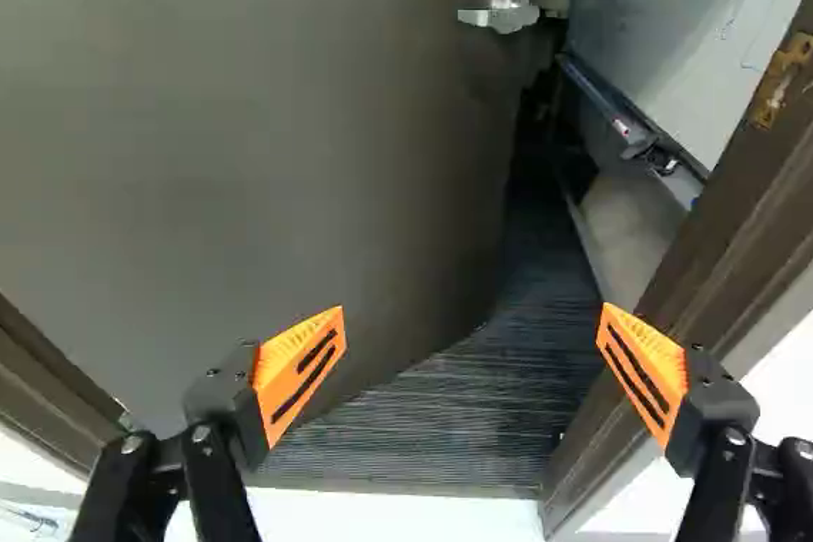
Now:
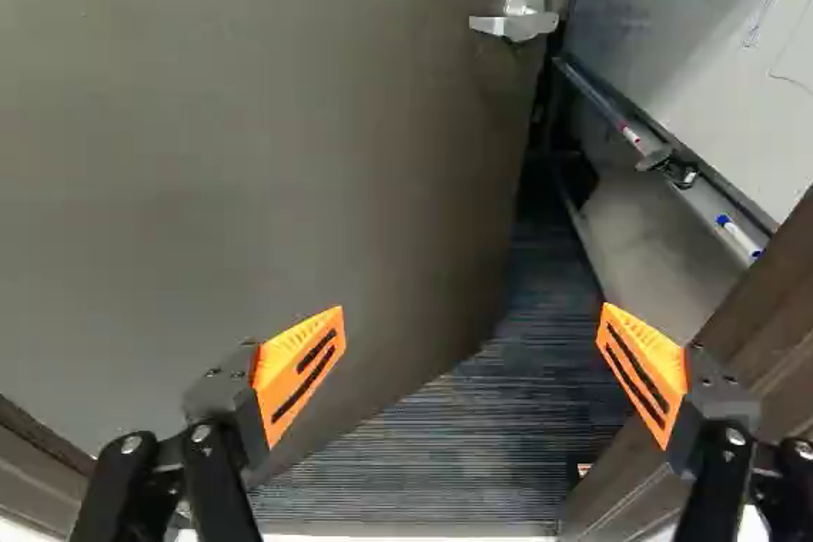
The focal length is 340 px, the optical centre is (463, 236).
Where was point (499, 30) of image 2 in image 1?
[484, 21]
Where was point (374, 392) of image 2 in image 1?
[374, 364]
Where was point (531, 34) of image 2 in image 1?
[516, 27]
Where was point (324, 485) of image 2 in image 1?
[326, 447]
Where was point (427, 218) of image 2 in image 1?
[422, 197]
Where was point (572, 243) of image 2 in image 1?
[569, 234]
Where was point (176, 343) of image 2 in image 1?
[196, 297]
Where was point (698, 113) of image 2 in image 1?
[681, 104]
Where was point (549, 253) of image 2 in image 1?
[547, 243]
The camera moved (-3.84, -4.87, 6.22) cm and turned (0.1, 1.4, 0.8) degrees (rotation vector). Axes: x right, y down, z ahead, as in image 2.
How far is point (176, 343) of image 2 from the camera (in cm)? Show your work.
In image 1: (196, 297)
Lens distortion: small
With the camera's turn undone = (196, 297) rotated by (-0.1, -1.4, -0.8) degrees = (183, 303)
Disparity in y = 303 − 343 = -40 px
Pixels from centre = 303 − 236 = 67 px
Depth = (focal length × move down − pixels from centre × move ahead) / disparity = (340 × (-4.87) − 67 × 6.22) / (-40) = (-1655.8 − 416.74) / (-40) = -2072.54 / (-40) = 51.8 cm
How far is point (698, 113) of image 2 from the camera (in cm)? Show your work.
In image 1: (681, 104)
Lens distortion: small
With the camera's turn undone = (681, 104) rotated by (-0.1, -1.4, -0.8) degrees = (667, 104)
Disparity in x = 667 − 698 = -31 px
Pixels from centre = 667 − 463 = 204 px
Depth = (focal length × move right − pixels from centre × move ahead) / disparity = (340 × (-3.84) − 204 × 6.22) / (-31) = (-1305.6 − 1268.88) / (-31) = -2574.48 / (-31) = 83.0 cm
